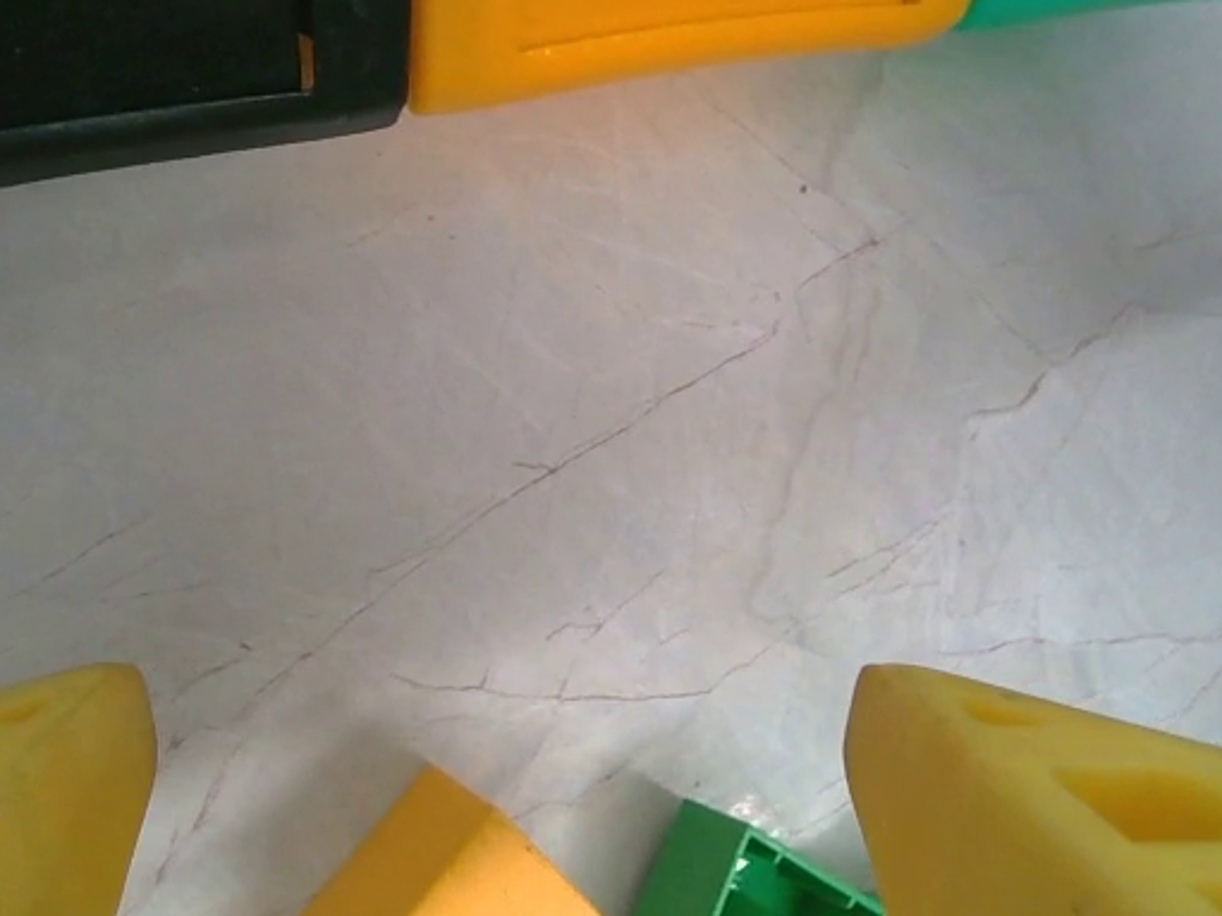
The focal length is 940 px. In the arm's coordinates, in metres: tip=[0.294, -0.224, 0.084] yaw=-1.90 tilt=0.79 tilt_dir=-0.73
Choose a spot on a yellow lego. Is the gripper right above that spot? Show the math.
Yellow lego: at (448, 864)
Spot straight below the gripper: (350, 679)
Error right in the image ≈ 0.006 m
Error up in the image ≈ -0.022 m
Image right, in the arm's axes = (cos(yaw), sin(yaw)) = (cos(-1.90), sin(-1.90)) = (-0.323, -0.946)
Image up, in the arm's axes = (-sin(yaw), cos(yaw)) = (0.946, -0.323)
Move = error right × image right + error up × image up = 0.006 × (-0.323, -0.946) + (-0.022) × (0.946, -0.323) = (-0.023, 0.001) m
Target = tip + move = (0.294, -0.224) + (-0.023, 0.001) = (0.271, -0.223) m
Distance to move = √((-0.023)² + 0.001²) = 0.023 m
Lined up (within 0.02 m)? 0.023 ≥ 0.02, so no
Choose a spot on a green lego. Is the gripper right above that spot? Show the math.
Green lego: at (747, 893)
Spot straight below the gripper: (350, 679)
Error right in the image ≈ 0.064 m
Error up in the image ≈ -0.035 m
Image right, in the arm's axes = (cos(yaw), sin(yaw)) = (cos(-1.90), sin(-1.90)) = (-0.323, -0.946)
Image up, in the arm's axes = (-sin(yaw), cos(yaw)) = (0.946, -0.323)
Move = error right × image right + error up × image up = 0.064 × (-0.323, -0.946) + (-0.035) × (0.946, -0.323) = (-0.054, -0.049) m
Target = tip + move = (0.294, -0.224) + (-0.054, -0.049) = (0.240, -0.273) m
Distance to move = √((-0.054)² + (-0.049)²) = 0.073 m
Lined up (within 0.02 m)? 0.073 ≥ 0.02, so no
